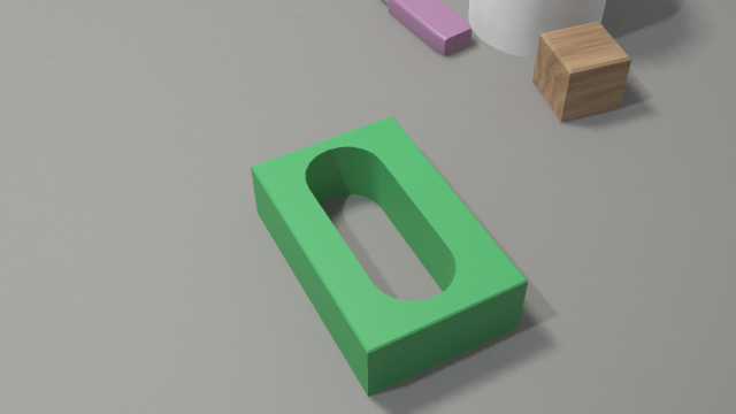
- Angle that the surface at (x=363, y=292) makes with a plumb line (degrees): 90°
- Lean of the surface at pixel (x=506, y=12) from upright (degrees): 1°
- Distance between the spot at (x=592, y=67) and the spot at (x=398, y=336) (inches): 5.1in
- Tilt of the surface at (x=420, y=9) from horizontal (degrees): 1°
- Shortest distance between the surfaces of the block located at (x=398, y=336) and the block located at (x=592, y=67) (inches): 2.5in
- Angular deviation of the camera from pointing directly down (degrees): 43°
